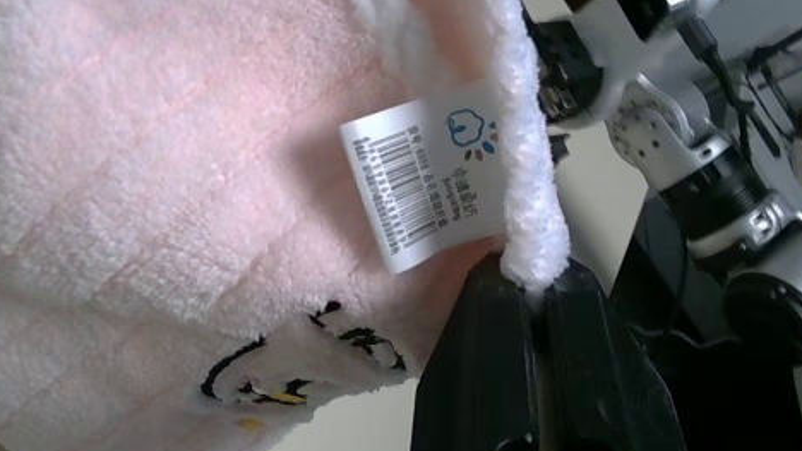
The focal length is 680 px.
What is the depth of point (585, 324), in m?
0.094
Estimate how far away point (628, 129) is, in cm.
42.8
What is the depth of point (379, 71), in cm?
12.6
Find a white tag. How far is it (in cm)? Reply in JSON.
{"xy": [425, 155], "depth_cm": 11.7}
